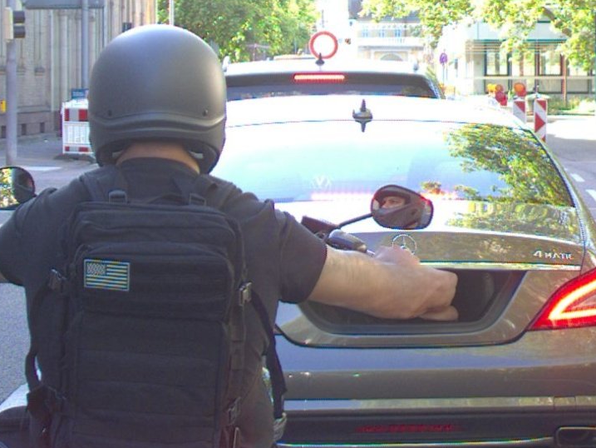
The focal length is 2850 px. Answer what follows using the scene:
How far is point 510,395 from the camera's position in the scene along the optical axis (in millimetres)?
9100

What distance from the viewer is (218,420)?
4.96 m

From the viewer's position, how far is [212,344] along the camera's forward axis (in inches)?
193

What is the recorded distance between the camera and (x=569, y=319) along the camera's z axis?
8.89m

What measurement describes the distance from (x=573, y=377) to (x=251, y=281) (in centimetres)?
434

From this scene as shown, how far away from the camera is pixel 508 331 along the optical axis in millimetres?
9233

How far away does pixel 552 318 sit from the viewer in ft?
30.2

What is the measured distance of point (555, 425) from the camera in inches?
361

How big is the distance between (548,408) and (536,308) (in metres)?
0.33

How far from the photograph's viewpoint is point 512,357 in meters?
9.24

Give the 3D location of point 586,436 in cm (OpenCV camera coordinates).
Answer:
(93, 68, 915)

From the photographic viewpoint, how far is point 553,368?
9.25m

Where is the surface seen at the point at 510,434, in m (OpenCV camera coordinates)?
(0.68, 0.67, 9.09)

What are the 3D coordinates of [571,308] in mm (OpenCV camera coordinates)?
(855, 262, 8905)
